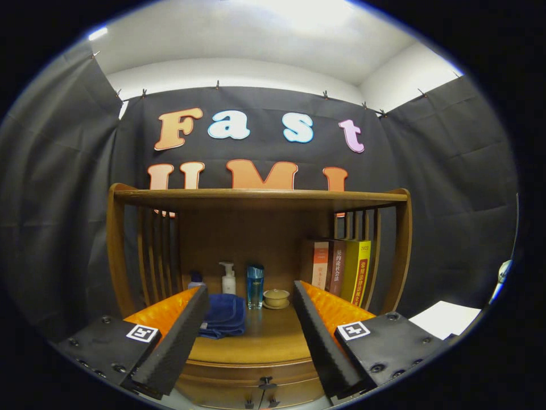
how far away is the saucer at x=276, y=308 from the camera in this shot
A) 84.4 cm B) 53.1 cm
B)
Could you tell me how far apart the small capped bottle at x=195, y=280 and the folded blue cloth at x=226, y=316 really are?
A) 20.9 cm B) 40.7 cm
A)
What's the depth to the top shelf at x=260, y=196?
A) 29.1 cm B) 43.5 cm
A)
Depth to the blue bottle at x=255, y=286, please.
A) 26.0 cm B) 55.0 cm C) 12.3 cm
B)
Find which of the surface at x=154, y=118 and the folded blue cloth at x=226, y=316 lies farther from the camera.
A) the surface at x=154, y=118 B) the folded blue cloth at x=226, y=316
A)
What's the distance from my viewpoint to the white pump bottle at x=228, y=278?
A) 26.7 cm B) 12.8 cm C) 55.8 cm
C)
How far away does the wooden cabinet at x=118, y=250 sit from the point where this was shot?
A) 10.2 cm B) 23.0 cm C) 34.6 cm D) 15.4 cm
B)
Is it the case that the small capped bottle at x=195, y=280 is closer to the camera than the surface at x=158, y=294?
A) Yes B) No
B)
